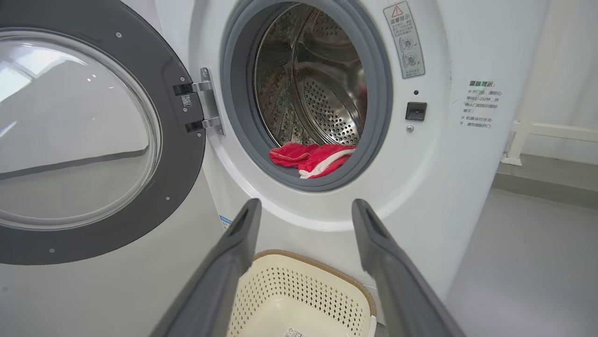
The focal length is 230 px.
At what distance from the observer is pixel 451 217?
0.300 metres

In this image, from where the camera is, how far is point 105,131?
1.266 ft

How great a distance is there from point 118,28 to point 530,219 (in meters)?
1.258

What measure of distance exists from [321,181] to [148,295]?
0.602 meters

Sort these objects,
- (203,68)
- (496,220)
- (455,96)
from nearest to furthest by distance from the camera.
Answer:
1. (455,96)
2. (203,68)
3. (496,220)

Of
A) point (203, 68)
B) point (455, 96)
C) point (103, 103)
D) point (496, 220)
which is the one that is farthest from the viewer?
point (496, 220)

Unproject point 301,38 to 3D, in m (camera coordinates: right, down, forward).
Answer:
(0.014, -0.461, 0.699)

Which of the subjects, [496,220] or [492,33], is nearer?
[492,33]

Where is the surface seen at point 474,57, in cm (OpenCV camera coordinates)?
(17.5, -12.7, 21.5)

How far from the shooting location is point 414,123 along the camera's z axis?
293mm

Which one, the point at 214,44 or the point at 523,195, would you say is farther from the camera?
the point at 523,195

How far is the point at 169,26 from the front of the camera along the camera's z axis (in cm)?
44.9

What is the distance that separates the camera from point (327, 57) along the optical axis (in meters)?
0.683

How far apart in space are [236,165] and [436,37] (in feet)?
1.497

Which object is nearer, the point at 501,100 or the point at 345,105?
the point at 501,100

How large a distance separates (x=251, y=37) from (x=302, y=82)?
1.241 ft

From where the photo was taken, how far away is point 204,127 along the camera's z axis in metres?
0.504

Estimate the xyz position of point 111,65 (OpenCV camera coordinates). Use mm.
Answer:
(-301, -198, 360)

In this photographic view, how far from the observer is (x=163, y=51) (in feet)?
1.342

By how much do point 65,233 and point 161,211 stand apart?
6.10 inches

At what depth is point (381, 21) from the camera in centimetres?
26.3

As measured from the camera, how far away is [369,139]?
33.4cm

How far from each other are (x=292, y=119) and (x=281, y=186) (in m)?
0.381
